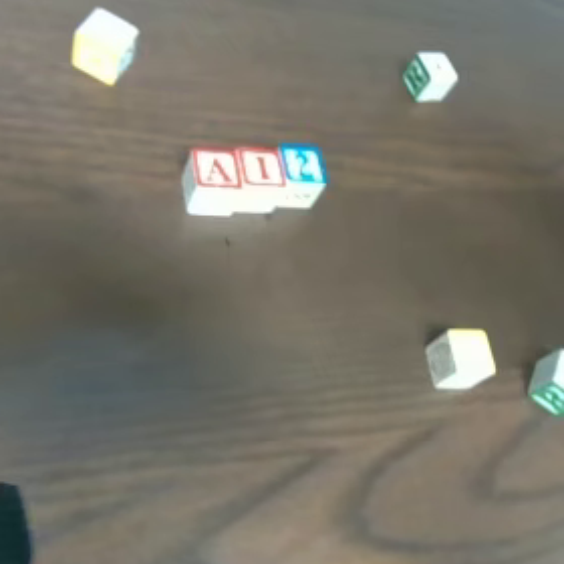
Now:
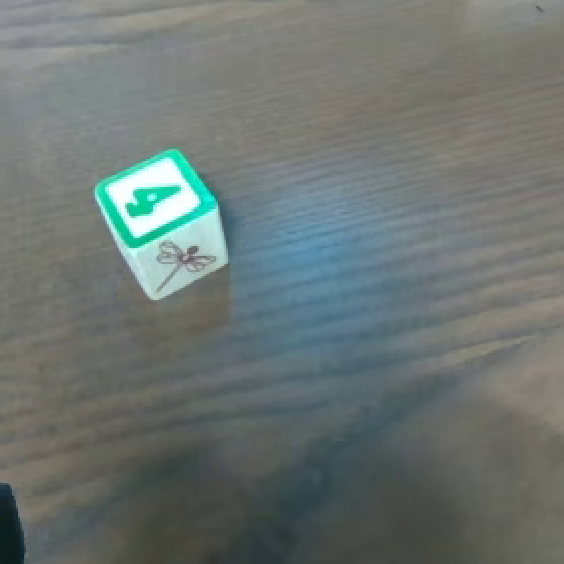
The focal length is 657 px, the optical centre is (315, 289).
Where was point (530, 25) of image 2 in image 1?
[218, 255]
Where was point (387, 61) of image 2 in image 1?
[110, 264]
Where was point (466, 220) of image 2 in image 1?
[128, 403]
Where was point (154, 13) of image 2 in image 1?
out of view
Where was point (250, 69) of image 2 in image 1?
[5, 249]
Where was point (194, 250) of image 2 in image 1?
out of view
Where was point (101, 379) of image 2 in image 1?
out of view
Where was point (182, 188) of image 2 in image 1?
out of view
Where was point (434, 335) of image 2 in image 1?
[83, 484]
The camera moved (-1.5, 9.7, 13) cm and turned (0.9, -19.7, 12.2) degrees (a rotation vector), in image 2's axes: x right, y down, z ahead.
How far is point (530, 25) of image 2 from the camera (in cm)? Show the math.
Match in image 1: (218, 255)
Lens distortion: small
With the camera's turn undone = (218, 255) rotated by (-0.9, 19.7, -12.2) degrees = (441, 262)
Shift in y = 262 - 25 = 237 px
Pixels from centre = 262 - 289 = -27 px
Depth = (focal length * move down - pixels from centre * move ahead) / shift = (657 * 9.7 - (-27) * 13) / 237 = (6372.9 - (-351)) / 237 = 6723.9 / 237 = 28.4 cm
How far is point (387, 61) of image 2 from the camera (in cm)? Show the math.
Match in image 1: (110, 264)
Lens distortion: small
With the camera's turn undone = (110, 264) rotated by (-0.9, 19.7, -12.2) degrees = (341, 294)
Shift in y = 294 - 61 = 233 px
Pixels from centre = 294 - 289 = 5 px
Depth = (focal length * move down - pixels from centre * move ahead) / shift = (657 * 9.7 - 5 * 13) / 233 = (6372.9 - 65) / 233 = 6307.9 / 233 = 27.1 cm
